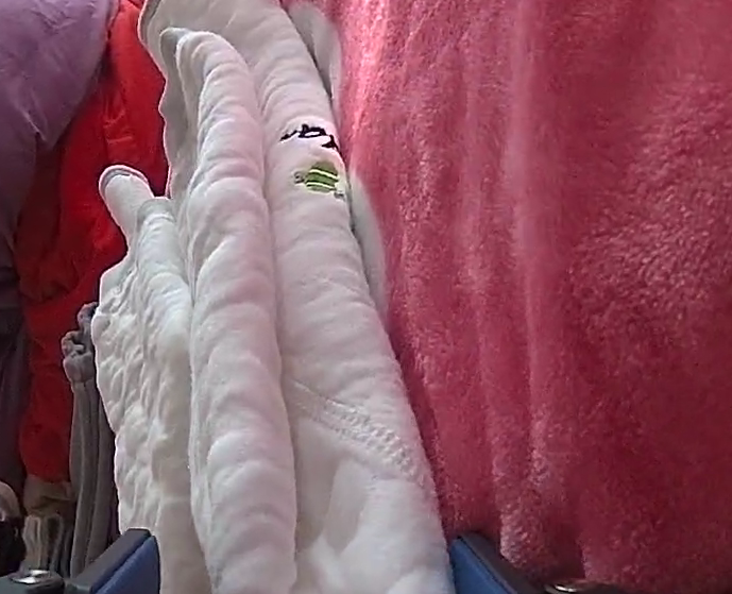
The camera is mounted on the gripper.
Input: Checking: how far is the surface at (505,309) from the surface at (476,578) (mm)?
Output: 52 mm
Input: How far away does the surface at (18,33) sit from the point where this was shot (mm)?
Output: 719 mm
Input: How long would a straight line from the surface at (309,216) to the surface at (95,198) be (mm)?
Output: 568 mm
Input: Estimate how far the surface at (26,417) lies from the surface at (18,33) in the physical scene. Use mm.
Output: 424 mm
